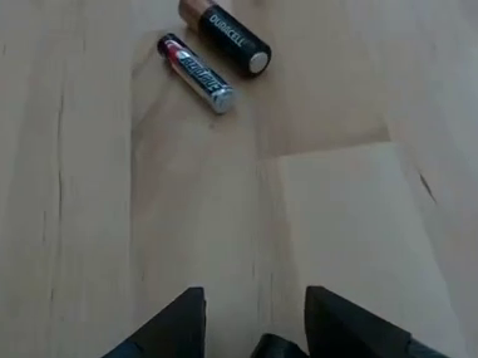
how far left or right do the fingers have to go to be in line with the small battery seen at (191, 68)
Answer: It comes to 1.9 centimetres to the left.
In the approach direction, what's the distance between the fingertips and the small battery seen at (191, 68)?
Answer: 7.3 centimetres in the pointing direction.
